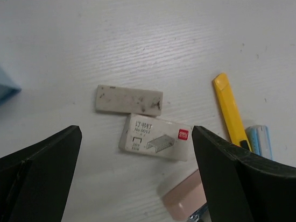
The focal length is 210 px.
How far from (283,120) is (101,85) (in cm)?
18.2

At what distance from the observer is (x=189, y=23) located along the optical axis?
0.193 meters

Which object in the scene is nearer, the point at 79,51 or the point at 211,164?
the point at 211,164

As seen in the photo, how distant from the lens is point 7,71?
162 mm

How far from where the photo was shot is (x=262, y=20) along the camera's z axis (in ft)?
0.684

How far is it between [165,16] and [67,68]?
9.7cm

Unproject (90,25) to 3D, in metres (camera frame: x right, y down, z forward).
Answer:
(-0.048, -0.072, 0.175)

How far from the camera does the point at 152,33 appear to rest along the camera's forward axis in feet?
0.609

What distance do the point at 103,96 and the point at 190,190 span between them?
0.103 meters

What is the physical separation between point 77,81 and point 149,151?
0.082 meters

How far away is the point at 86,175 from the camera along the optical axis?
0.174 metres

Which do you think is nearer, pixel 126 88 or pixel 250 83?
pixel 126 88

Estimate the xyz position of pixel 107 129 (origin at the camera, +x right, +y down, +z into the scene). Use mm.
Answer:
(-34, 15, 178)

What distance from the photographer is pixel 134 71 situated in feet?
0.598

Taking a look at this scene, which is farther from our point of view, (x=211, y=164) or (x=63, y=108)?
(x=63, y=108)

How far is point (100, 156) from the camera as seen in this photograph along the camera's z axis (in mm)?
176

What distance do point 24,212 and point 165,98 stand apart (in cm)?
13.4

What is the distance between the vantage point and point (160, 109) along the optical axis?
176 mm

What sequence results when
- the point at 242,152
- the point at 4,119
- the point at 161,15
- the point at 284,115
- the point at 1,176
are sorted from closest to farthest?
the point at 1,176 → the point at 242,152 → the point at 4,119 → the point at 161,15 → the point at 284,115

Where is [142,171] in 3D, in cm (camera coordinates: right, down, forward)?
(-0.5, 5.3, 18.4)

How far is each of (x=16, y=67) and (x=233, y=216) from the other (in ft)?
0.579

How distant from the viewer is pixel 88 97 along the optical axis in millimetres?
174

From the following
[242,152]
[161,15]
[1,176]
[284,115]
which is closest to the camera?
[1,176]
